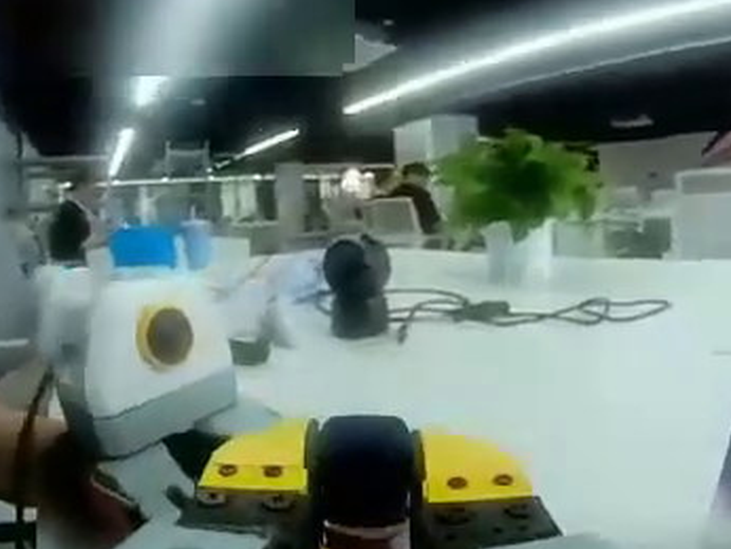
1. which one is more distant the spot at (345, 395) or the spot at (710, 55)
That would be the spot at (710, 55).
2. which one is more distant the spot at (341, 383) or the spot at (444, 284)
That would be the spot at (444, 284).
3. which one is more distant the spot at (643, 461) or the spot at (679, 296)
That would be the spot at (679, 296).
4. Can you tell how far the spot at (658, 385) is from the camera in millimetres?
Depth: 335 millimetres.
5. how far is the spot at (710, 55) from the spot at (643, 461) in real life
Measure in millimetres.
About 5239 millimetres apart.
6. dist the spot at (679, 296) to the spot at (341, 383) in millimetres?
My estimate is 568 millimetres.
